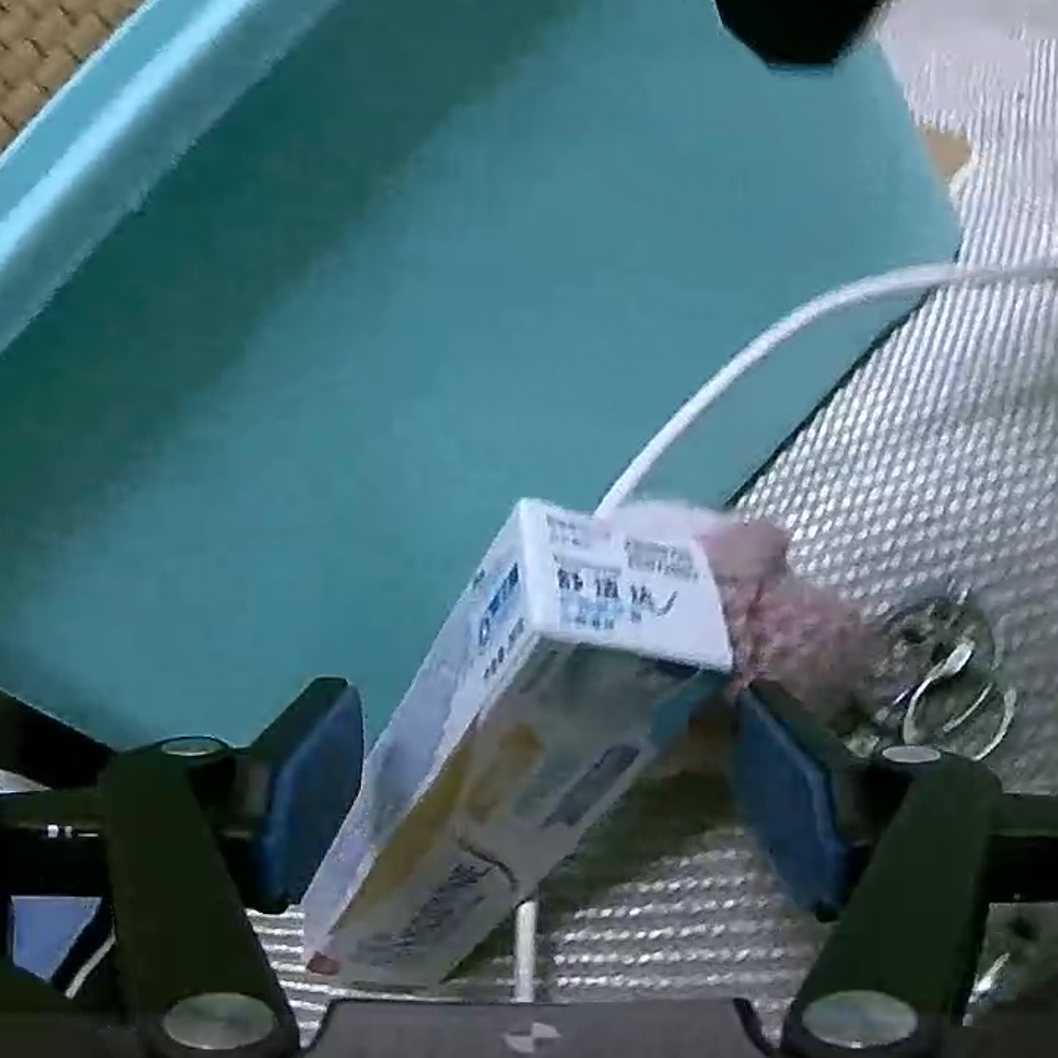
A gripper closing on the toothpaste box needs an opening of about 3.5 cm.
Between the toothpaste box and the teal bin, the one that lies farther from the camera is the teal bin.
